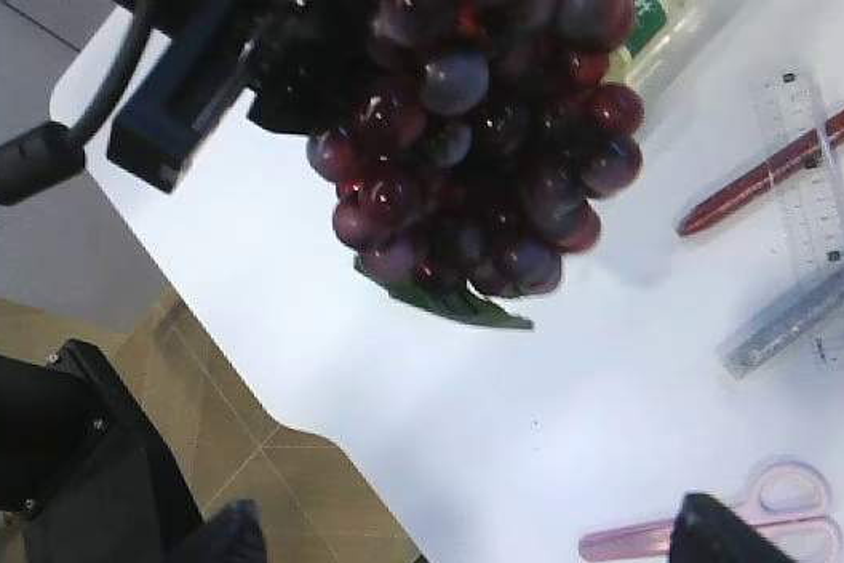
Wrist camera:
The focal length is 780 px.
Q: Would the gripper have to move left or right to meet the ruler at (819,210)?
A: right
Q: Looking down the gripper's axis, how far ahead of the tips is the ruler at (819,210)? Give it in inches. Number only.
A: 11.2
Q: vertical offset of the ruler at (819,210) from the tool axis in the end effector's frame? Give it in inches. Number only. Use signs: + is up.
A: -1.0
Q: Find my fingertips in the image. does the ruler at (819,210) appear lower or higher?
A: higher
